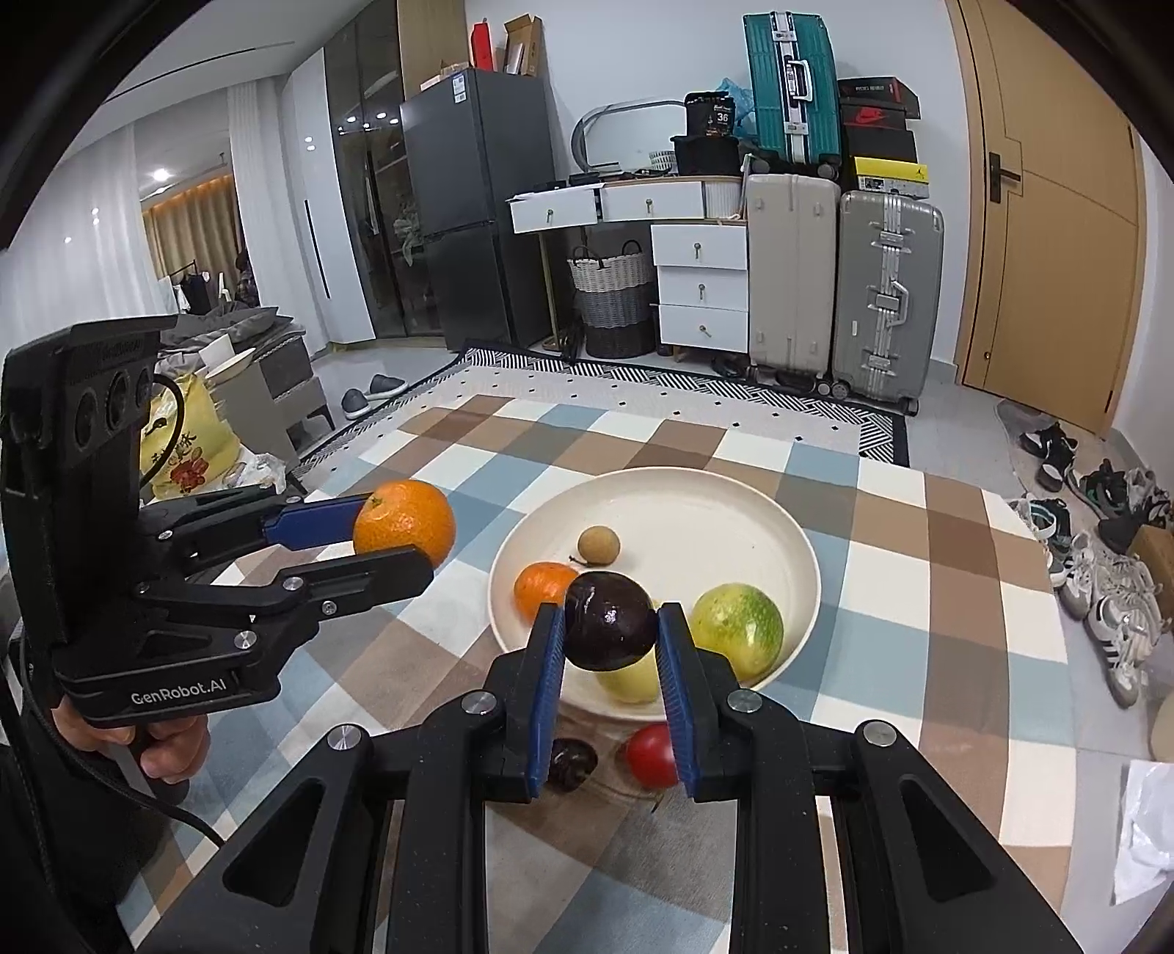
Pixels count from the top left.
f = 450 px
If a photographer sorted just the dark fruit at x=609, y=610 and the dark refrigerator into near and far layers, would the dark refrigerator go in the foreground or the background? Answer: The background.
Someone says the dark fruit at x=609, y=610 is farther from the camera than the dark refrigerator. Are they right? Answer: No.
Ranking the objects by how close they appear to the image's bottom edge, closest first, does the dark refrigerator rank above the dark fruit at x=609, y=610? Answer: No.
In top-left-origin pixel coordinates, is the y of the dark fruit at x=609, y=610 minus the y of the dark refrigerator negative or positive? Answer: Positive.
